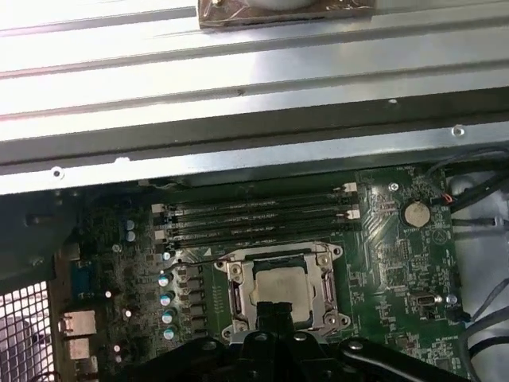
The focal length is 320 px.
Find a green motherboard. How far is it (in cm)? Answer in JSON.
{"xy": [354, 247], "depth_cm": 25.3}
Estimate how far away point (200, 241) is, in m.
0.253
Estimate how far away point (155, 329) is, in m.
0.250
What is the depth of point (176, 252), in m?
0.253
